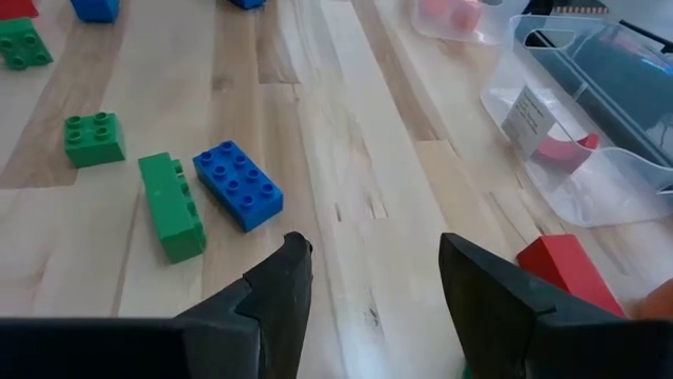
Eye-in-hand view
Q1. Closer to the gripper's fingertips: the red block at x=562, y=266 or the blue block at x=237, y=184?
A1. The blue block.

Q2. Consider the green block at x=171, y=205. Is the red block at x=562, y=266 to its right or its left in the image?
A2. Right.

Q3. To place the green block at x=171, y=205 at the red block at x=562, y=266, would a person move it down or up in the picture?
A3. Down.

